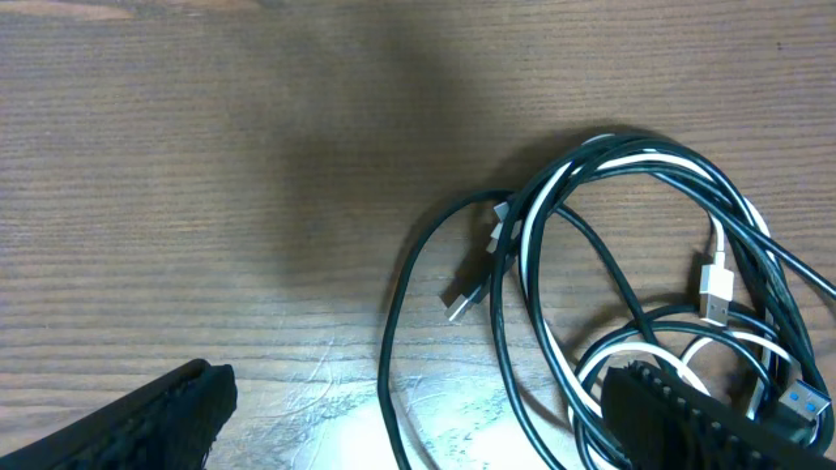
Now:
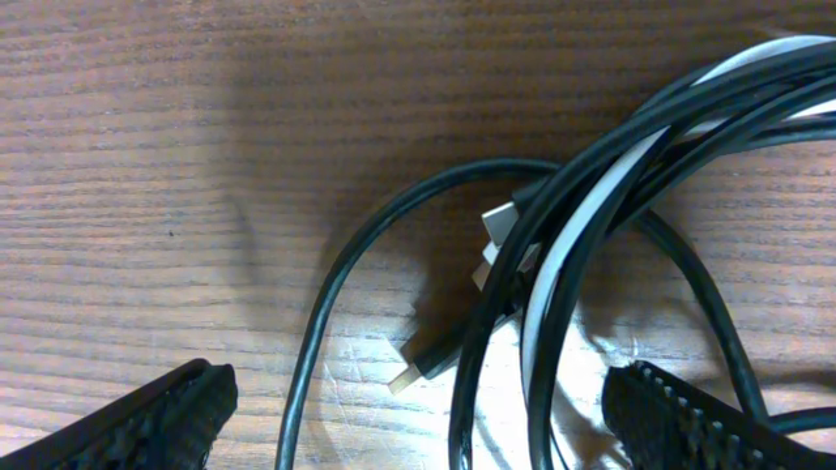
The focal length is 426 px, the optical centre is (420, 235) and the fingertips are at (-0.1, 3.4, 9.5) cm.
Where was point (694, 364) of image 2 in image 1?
[604, 295]
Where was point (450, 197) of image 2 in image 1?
[469, 209]
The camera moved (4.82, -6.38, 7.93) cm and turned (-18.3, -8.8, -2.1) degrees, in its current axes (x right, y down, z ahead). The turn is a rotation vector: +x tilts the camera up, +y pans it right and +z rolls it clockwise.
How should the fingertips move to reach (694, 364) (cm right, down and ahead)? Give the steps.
Same point in image 1: (604, 295)
Lens distortion: small
Without the rotation = (604, 295) rotated by (18.3, 8.8, 2.1) degrees = (689, 165)
Shift in y = 165 − 364 = -199 px
Pixels from centre = 165 − 235 = -70 px
Depth = (focal length × move down − pixels from centre × move ahead) / shift = (426 × (-6.38) − (-70) × 7.93) / (-199) = (-2717.88 − (-555.1)) / (-199) = -2162.78 / (-199) = 10.9 cm
Right of the camera = (x − centre x) × depth / focal length = (694 − 420) × 10.9 / 426 = 7.0 cm
Down from the camera = (y − centre y) × depth / focal length = (364 − 235) × 10.9 / 426 = 3.3 cm
Offset = (right, down, depth) − fingertips = (7.0, 3.3, 10.9) − (-0.1, 3.4, 9.5) = (7.1, -0.1, 1.4) cm
Is that point where the fingertips would close? no
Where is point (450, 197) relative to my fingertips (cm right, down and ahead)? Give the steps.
Same point in image 1: (469, 209)
Lens distortion: small
Without the rotation = (469, 209) rotated by (18.3, 8.8, 2.1) degrees = (548, 65)
Shift in y = 65 − 197 = -132 px
Pixels from centre = 65 − 235 = -170 px
Depth = (focal length × move down − pixels from centre × move ahead) / shift = (426 × (-6.38) − (-170) × 7.93) / (-132) = (-2717.88 − (-1348.1)) / (-132) = -1369.78 / (-132) = 10.4 cm
Right of the camera = (x − centre x) × depth / focal length = (450 − 420) × 10.4 / 426 = 0.7 cm
Down from the camera = (y − centre y) × depth / focal length = (197 − 235) × 10.4 / 426 = -0.9 cm
Offset = (right, down, depth) − fingertips = (0.7, -0.9, 10.4) − (-0.1, 3.4, 9.5) = (0.8, -4.3, 0.9) cm
Is that point where the fingertips would close? no
